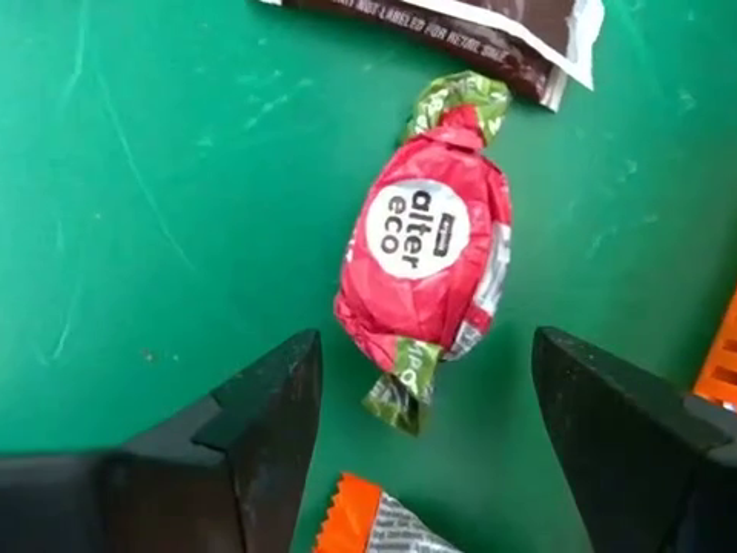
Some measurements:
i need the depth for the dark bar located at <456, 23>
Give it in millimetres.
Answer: Its depth is about 105 mm.
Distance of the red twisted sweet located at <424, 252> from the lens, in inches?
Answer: About 3.8 in from the camera.
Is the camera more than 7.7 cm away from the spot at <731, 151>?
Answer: yep
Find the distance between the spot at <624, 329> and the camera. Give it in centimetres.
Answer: About 12.1 cm from the camera.
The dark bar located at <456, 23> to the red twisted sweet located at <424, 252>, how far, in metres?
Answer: Estimated: 0.050 m.
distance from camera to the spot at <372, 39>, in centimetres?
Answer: About 11.2 cm.
